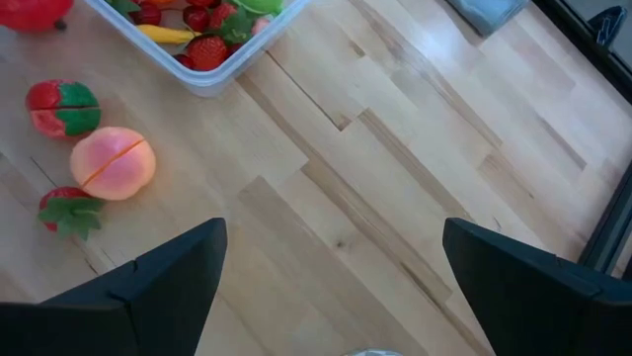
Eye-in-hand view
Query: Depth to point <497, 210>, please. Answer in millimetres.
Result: 341 mm
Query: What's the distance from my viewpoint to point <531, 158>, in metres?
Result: 0.37 m
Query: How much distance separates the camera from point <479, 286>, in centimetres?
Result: 9 cm
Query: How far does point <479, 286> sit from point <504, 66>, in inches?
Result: 16 in
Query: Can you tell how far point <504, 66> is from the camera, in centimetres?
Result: 40 cm
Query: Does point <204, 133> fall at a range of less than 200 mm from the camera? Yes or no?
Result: No
